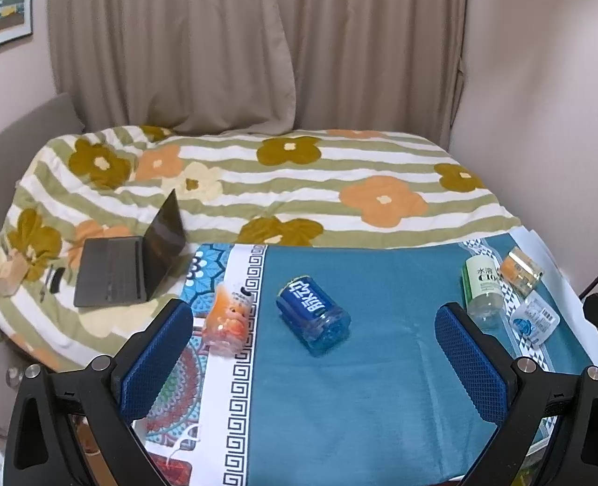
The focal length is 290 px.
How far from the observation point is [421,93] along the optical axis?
1.302 metres

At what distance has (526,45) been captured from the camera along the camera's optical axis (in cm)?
64.8

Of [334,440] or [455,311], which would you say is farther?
[334,440]

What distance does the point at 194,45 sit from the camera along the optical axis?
3.372 ft

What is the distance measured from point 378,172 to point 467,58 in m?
0.864

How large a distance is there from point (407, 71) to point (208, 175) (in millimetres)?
1124

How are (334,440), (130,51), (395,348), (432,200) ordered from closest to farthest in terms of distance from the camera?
(334,440), (395,348), (432,200), (130,51)

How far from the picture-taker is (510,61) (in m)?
0.769

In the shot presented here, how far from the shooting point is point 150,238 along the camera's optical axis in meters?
0.794

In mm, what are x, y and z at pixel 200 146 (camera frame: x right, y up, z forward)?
(-430, 409, 1144)

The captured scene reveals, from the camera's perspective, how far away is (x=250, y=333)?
0.384 m

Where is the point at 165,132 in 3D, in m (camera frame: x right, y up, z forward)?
(-0.722, 0.574, 1.339)

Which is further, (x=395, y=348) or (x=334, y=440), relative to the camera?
(x=395, y=348)

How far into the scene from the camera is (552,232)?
2.417 feet

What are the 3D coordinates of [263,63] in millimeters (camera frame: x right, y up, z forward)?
(-168, 799, 1099)

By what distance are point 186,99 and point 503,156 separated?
1562 mm

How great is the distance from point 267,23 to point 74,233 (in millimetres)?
1085

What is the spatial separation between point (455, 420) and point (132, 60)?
1.682 m

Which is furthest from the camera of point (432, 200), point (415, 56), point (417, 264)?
point (415, 56)

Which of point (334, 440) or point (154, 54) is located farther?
point (154, 54)

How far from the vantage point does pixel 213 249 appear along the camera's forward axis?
50.1 centimetres

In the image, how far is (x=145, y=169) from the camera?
3.539 ft

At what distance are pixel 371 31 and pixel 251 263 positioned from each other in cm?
127.3
